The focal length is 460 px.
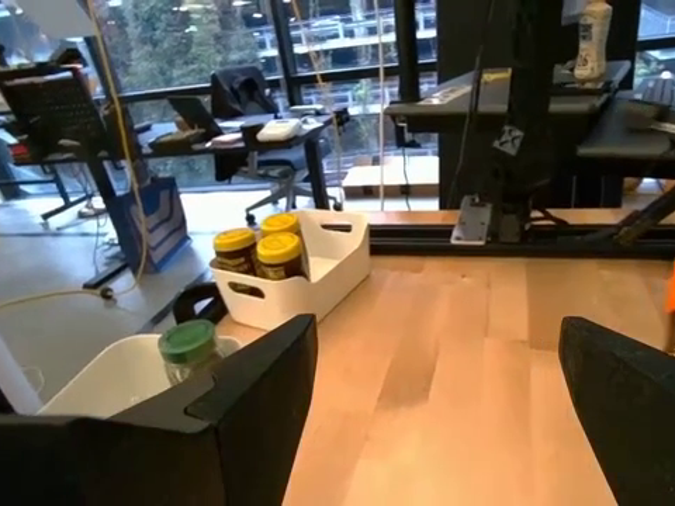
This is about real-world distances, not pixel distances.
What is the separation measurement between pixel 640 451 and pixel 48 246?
13.107 feet

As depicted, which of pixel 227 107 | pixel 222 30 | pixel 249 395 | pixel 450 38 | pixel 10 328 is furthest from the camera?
pixel 222 30

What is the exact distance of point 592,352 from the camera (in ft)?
0.28

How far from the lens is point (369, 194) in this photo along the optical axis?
3.39 meters

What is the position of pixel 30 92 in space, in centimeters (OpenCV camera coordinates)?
(-135.6, -71.5, 216.9)

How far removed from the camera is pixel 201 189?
369.8 centimetres

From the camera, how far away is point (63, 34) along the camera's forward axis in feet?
10.55

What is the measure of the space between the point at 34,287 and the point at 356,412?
306.9 cm

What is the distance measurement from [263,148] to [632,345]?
79.89 inches

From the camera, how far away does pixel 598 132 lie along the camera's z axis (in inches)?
34.30

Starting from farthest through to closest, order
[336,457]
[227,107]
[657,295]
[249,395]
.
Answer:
[227,107]
[657,295]
[336,457]
[249,395]

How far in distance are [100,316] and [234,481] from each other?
8.808 feet

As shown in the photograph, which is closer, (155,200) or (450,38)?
(450,38)

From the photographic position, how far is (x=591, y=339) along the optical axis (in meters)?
0.09

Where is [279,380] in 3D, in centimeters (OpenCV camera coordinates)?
(-1.0, 2.3, 8.2)

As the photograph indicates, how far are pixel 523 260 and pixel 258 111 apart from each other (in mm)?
2810

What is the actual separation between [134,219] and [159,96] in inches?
50.90

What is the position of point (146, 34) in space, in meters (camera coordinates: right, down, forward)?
(-1.388, -1.608, 3.503)

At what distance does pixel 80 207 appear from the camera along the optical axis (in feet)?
12.40

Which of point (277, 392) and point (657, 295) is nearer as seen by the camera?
point (277, 392)

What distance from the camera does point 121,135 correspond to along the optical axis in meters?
2.13

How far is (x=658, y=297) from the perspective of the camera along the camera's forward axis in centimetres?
48.8
